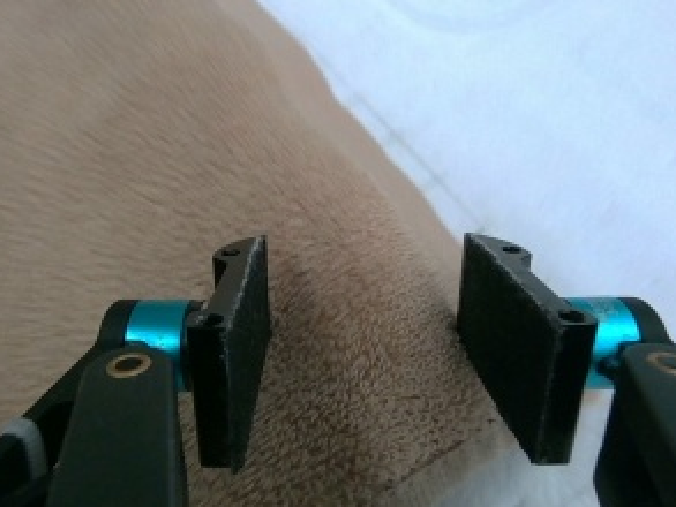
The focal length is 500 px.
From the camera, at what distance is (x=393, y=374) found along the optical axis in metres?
0.107

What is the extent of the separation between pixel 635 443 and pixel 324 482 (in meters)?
0.055

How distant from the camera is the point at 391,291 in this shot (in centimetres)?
12.1

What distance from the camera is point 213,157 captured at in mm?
149

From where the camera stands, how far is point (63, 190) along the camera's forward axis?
0.498 feet

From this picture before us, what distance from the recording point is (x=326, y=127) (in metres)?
0.162

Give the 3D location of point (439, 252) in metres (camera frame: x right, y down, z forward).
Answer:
(0.027, 0.000, 0.134)

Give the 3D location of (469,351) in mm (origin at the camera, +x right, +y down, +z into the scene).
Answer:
(27, 20, 104)

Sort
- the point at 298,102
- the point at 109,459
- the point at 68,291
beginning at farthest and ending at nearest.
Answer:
the point at 298,102 → the point at 68,291 → the point at 109,459

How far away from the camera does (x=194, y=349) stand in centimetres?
7.1

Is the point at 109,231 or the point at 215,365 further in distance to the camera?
the point at 109,231

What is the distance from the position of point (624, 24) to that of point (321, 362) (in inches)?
6.68

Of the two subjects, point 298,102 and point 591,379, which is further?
point 298,102

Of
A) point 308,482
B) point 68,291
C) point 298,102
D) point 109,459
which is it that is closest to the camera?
point 109,459

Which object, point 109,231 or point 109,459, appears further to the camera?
point 109,231

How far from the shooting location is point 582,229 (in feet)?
0.509

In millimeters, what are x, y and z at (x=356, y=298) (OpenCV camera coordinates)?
(4, 11, 120)

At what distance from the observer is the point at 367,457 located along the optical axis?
9.7cm

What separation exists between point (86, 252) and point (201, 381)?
0.278 ft

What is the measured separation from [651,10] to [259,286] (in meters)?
0.184

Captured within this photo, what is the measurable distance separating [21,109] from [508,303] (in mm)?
171

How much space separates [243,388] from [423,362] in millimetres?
45

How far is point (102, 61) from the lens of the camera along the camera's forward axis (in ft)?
0.564
